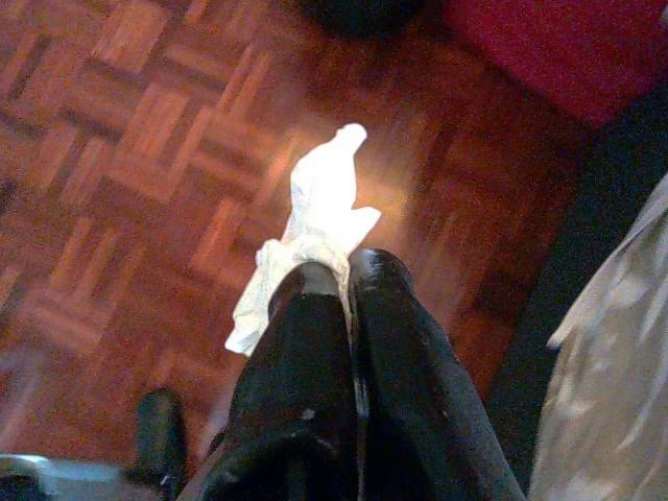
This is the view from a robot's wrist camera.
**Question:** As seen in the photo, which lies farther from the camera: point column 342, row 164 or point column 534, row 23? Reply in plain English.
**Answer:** Of the pair point column 342, row 164 and point column 534, row 23, the one farther out is point column 534, row 23.

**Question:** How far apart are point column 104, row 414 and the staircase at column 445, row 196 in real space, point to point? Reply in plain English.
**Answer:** I can't tell, because I don't see any staircase.

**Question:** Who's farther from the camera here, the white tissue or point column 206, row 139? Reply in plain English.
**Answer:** Between point column 206, row 139 and the white tissue, the one that lies farther from the camera is point column 206, row 139.

